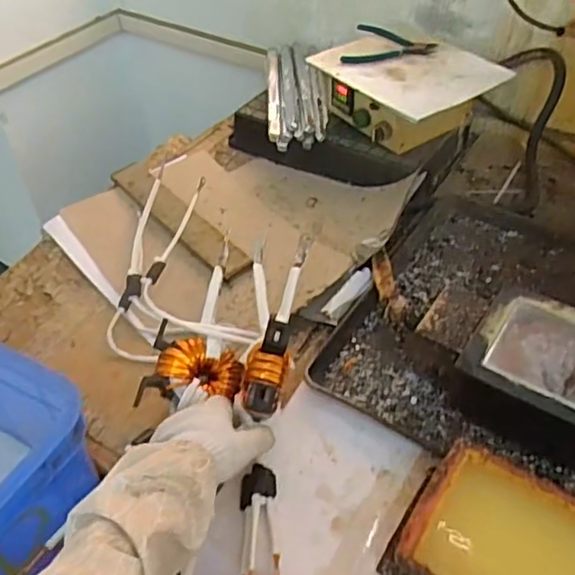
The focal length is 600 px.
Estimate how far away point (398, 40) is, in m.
0.945
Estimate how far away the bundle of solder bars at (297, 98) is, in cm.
103.1
